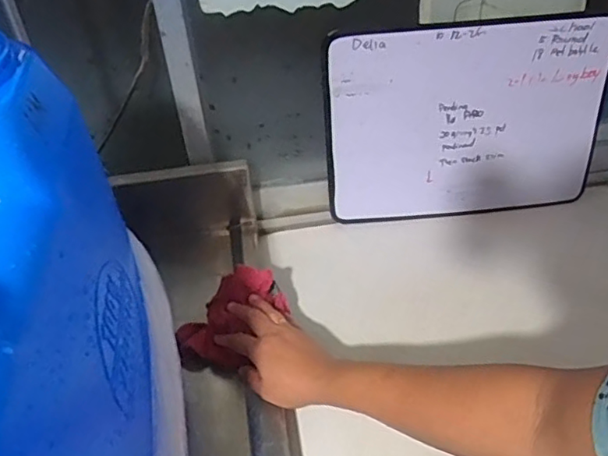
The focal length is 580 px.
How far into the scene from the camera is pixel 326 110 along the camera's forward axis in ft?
2.574

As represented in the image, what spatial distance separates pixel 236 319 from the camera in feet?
2.170

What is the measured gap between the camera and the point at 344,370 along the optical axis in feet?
1.859

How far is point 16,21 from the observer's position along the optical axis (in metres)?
0.553

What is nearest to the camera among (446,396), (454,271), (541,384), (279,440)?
(541,384)

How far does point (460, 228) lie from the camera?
0.880 metres

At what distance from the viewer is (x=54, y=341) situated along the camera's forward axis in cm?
29.5

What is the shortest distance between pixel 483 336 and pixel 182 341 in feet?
1.181

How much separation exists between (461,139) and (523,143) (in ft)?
0.304

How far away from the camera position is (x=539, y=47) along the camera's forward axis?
74.3 cm

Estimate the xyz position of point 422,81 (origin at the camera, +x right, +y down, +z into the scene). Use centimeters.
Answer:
(15.5, -19.3, 75.4)

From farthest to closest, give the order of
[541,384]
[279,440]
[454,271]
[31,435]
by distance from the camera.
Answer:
1. [454,271]
2. [279,440]
3. [541,384]
4. [31,435]

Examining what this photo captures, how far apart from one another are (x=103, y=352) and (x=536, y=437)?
1.009ft

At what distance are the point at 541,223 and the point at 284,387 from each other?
506 mm

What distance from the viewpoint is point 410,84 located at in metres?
0.755

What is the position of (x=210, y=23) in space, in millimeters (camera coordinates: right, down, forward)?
(-112, -244, 698)

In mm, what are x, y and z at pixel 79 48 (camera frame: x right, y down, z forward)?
(-288, -232, 765)

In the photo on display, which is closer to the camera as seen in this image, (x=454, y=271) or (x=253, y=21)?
(x=253, y=21)

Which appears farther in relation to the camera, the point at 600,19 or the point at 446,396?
the point at 600,19

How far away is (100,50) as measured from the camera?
2.462 ft

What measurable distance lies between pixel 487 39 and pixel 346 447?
51.8 cm

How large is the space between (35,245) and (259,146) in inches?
20.63
